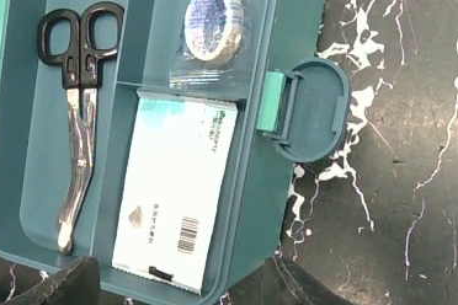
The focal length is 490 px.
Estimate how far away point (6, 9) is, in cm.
27.0
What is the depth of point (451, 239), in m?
0.308
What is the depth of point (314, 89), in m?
0.232
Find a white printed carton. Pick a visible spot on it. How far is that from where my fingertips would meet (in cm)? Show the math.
Where the fingertips would meet: pixel (180, 265), depth ≈ 14.9 cm
White printed carton: pixel (177, 198), depth ≈ 25.7 cm
Ahead = object depth − fingertip depth = 25.7 − 14.9 = 10.8 cm
Right of the fingertips ≈ -0.7 cm
Down from the fingertips ≈ -2.3 cm
Total distance = √(ahead² + right² + down²) = √(10.8² + (-0.7)² + (-2.3)²) = 11.1 cm
